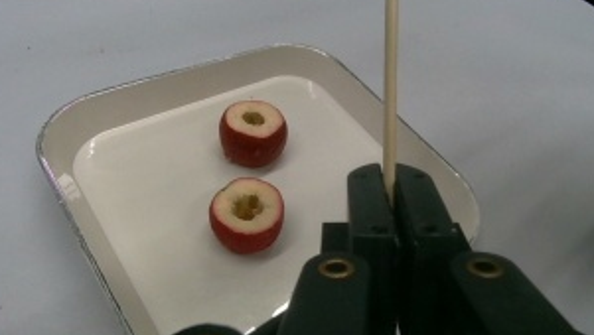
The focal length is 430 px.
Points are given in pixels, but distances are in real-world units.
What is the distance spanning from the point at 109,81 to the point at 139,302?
12.7 centimetres

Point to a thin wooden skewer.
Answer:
(393, 58)

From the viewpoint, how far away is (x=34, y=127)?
0.208 meters

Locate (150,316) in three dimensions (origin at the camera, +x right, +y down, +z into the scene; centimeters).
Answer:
(-5.1, 5.3, 15.7)

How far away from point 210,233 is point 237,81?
0.306 ft

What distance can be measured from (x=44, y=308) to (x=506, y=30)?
354mm

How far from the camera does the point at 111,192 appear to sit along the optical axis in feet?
0.620

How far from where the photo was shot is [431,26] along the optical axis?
321 mm

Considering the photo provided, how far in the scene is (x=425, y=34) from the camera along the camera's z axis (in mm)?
313

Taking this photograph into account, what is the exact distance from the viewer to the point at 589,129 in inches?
10.53

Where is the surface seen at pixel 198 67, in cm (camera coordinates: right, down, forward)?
(-4.9, -5.0, 22.2)

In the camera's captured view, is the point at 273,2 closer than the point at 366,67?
No

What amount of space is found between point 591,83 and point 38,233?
0.358m

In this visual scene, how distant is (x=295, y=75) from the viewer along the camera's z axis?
9.94 inches

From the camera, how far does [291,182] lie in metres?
0.203

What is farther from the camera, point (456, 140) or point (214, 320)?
point (456, 140)

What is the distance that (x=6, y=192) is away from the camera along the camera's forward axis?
0.606 ft

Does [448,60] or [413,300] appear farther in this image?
[448,60]
